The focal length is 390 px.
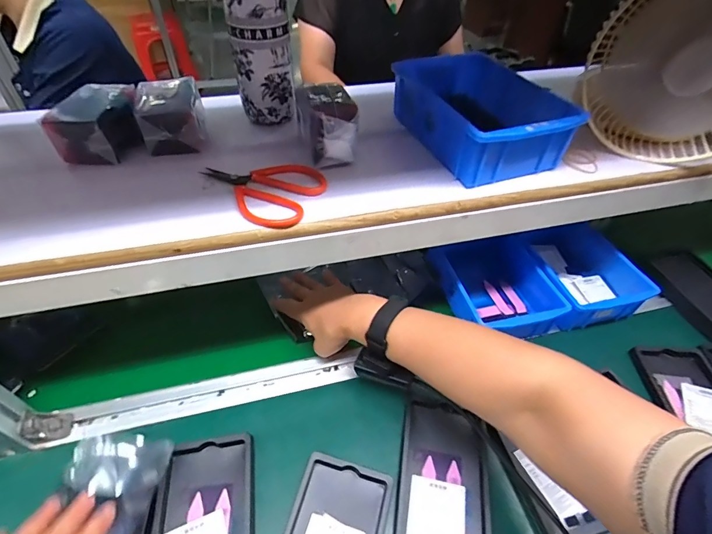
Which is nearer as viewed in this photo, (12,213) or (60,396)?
(12,213)

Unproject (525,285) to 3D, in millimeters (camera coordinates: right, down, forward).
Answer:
(257, 29, 590)

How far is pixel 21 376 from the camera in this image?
47.7cm

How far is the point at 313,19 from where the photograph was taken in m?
0.893

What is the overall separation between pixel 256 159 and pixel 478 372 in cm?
31.4

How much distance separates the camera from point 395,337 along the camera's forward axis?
0.406 metres

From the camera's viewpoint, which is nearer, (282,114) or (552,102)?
(552,102)

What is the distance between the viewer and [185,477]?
413mm

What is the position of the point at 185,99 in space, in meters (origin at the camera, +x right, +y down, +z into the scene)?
(-0.184, -0.180, 0.421)

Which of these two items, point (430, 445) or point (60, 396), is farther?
point (60, 396)

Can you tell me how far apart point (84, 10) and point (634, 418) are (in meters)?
1.039

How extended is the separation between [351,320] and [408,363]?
0.268ft

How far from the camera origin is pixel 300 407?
1.581 ft

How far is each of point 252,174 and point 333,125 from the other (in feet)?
0.320

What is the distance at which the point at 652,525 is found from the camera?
23.1cm

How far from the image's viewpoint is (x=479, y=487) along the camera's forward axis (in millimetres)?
411

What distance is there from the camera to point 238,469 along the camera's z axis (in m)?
0.414

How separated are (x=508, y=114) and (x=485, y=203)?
0.530ft

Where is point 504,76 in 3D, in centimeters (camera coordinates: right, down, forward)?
(17.9, -22.8, 46.8)

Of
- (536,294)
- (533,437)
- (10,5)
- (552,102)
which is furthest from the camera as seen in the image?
(10,5)

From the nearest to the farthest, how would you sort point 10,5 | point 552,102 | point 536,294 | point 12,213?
1. point 12,213
2. point 552,102
3. point 536,294
4. point 10,5

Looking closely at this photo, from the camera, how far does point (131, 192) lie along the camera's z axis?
39.6cm

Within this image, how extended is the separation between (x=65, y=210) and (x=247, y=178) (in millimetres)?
174
